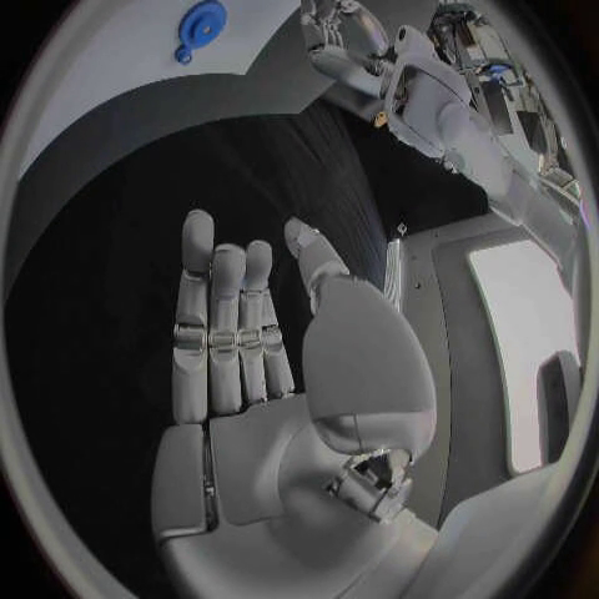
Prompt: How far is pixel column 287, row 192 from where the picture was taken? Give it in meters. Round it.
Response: 0.91 meters.

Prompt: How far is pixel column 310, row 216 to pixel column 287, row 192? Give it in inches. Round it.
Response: 8 inches.

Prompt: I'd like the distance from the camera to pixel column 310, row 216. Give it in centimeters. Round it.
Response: 105 centimeters.

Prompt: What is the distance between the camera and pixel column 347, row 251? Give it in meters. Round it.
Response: 1.41 meters.

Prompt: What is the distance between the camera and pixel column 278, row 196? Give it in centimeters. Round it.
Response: 86 centimeters.

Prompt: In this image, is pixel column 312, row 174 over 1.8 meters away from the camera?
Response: No.

